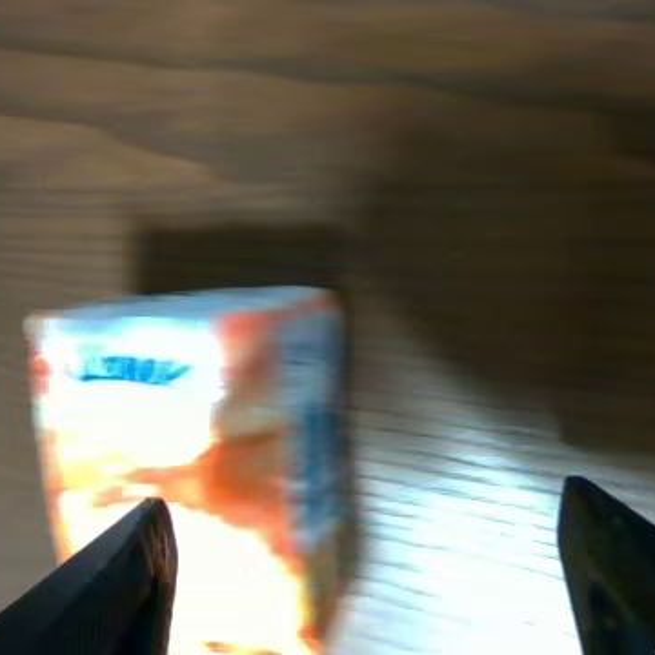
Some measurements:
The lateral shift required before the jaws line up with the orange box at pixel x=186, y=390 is 3 centimeters left.
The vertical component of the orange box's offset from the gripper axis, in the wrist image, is 2 centimeters up.
